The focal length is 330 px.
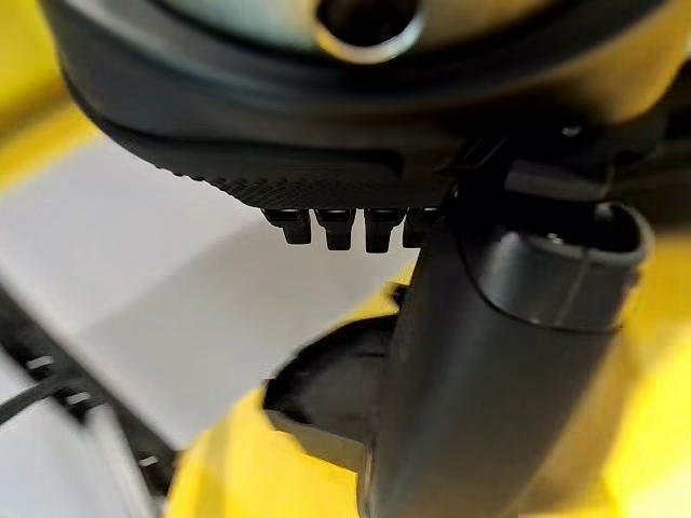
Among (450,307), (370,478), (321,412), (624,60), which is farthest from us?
(321,412)

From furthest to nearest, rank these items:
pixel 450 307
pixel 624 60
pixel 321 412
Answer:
pixel 321 412, pixel 450 307, pixel 624 60

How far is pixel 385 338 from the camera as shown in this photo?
0.166 m

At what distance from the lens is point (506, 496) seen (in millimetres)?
79

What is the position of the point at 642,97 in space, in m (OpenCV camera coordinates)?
(0.040, -0.025, 0.046)

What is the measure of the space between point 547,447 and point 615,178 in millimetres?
167

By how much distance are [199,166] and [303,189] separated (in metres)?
0.024

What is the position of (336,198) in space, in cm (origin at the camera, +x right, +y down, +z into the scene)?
(-0.6, -1.9, 8.0)

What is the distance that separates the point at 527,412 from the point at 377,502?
0.186ft

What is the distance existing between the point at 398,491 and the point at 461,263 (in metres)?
0.066

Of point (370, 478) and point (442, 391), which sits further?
point (370, 478)

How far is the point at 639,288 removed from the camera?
14.2 cm

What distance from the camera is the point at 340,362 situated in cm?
17.0

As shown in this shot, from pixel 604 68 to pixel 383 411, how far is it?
0.081 meters

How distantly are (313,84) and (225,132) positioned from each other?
1.6cm

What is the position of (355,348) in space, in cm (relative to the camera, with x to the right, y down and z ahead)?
(-0.3, 3.9, 16.9)

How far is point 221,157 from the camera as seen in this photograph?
5.5 centimetres

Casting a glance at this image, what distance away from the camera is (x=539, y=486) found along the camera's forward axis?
11.2 centimetres

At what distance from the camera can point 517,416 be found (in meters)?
0.065

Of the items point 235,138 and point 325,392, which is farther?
point 325,392

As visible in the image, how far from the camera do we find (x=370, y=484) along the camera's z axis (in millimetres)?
97

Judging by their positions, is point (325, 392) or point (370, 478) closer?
point (370, 478)

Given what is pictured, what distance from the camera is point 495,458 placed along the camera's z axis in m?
0.073
